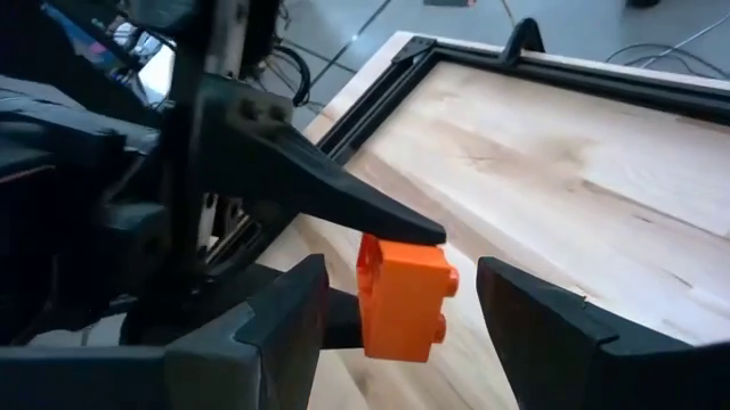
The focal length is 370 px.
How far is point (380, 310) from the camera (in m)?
0.11
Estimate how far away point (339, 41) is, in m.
2.94
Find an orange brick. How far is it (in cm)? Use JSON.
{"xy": [406, 297], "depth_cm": 11.0}
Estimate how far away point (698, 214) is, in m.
0.29
